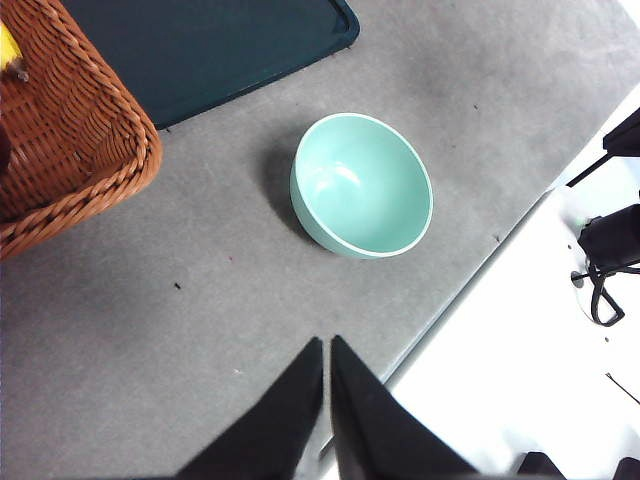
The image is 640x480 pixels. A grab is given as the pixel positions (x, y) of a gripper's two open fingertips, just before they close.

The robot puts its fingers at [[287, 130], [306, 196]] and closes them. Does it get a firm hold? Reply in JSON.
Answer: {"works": false, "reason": "slips"}

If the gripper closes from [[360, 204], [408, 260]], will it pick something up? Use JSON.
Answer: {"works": true}

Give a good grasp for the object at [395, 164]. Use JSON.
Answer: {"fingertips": [[264, 136], [329, 181]]}

